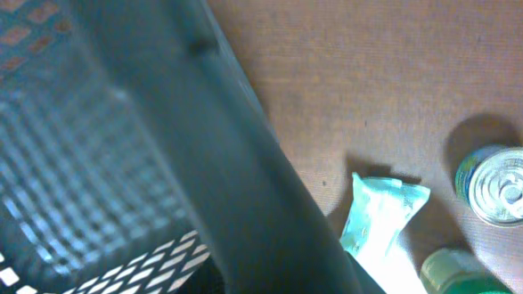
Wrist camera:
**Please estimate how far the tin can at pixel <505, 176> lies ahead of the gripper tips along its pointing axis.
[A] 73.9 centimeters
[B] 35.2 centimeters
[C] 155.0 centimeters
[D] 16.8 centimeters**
[D]

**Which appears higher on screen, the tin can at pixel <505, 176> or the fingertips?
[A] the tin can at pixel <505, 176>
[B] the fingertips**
[A]

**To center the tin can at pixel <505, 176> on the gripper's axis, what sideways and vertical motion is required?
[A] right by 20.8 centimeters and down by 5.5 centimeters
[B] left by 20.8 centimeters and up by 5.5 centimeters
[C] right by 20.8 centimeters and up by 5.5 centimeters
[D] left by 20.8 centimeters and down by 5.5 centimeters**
[A]

